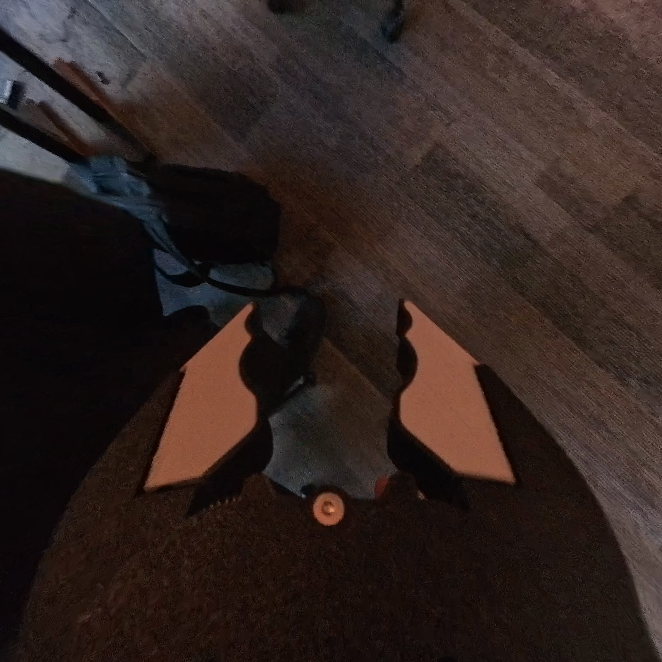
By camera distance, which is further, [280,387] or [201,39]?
[201,39]

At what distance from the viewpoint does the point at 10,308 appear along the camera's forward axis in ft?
0.630

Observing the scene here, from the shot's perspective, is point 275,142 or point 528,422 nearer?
point 528,422

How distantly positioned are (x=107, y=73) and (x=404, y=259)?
1318mm

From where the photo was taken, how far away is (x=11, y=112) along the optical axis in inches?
33.72

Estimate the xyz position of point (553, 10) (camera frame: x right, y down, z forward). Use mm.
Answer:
(634, -914, 792)

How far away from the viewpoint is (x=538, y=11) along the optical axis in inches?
31.44

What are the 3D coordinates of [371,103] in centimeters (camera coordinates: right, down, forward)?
(12.9, -72.4, 88.5)

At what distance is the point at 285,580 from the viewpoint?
43 millimetres

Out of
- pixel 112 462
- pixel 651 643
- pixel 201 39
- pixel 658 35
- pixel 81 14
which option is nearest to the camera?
pixel 651 643

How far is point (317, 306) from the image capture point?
0.892 m

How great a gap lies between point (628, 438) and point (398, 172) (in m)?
1.024

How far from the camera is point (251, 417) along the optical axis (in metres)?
0.074

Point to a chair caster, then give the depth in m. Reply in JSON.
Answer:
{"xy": [392, 25], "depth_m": 0.817}

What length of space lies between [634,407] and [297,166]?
1.241m

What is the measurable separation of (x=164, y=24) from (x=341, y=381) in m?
1.424

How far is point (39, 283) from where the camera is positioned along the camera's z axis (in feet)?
0.712

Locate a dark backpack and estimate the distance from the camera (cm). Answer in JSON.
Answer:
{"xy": [214, 211], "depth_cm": 65.2}

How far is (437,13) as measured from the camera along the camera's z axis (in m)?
0.845
